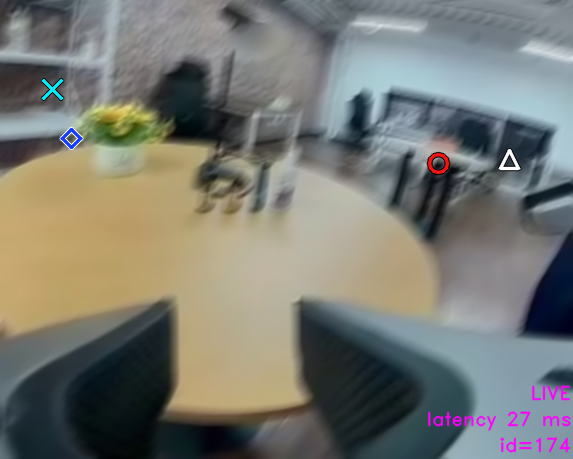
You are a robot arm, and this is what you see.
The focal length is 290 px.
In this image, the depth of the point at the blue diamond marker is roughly 1.92 m.
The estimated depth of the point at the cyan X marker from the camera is 1.62 m.
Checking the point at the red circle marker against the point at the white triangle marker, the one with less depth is the point at the red circle marker.
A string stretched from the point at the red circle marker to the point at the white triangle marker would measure 3.65 m.
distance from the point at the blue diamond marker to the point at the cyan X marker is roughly 0.43 m
